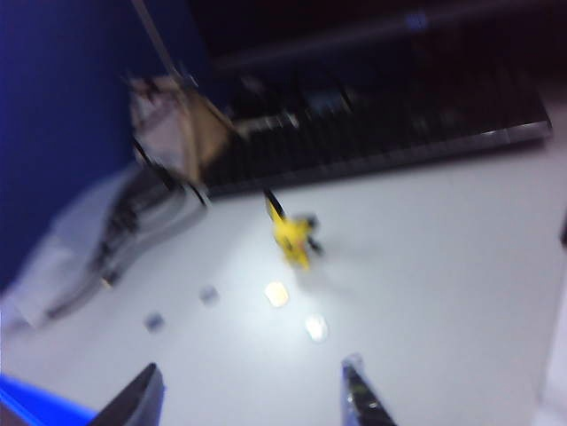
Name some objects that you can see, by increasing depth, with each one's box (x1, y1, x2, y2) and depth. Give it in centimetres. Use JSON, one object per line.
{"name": "blue plastic object", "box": [0, 375, 96, 426], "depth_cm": 36.6}
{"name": "yellow pikachu figurine", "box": [264, 190, 322, 269], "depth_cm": 38.8}
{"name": "black keyboard", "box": [204, 78, 551, 198], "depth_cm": 51.4}
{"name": "black cable", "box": [46, 138, 207, 320], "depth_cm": 53.5}
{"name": "black monitor", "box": [188, 0, 542, 69], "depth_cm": 55.7}
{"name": "brown cardboard box", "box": [130, 76, 233, 184], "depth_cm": 61.6}

